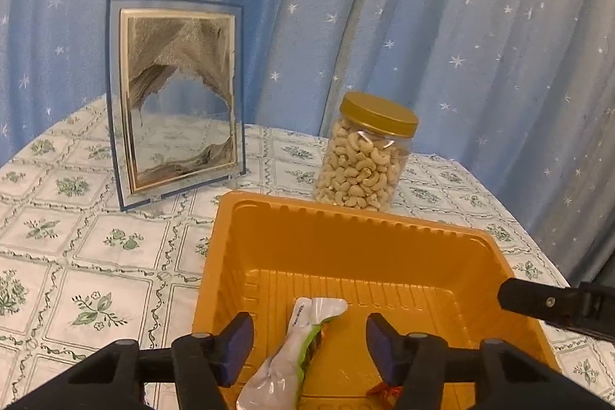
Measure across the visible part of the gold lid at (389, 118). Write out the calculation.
Physical size ≈ 8.9 cm
Edges: (341, 100), (416, 128)
Size in the image = √((416 − 341)² + (128 − 100)²) = 80 px
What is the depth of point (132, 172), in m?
0.311
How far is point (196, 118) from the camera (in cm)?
35.5
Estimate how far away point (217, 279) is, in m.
0.212
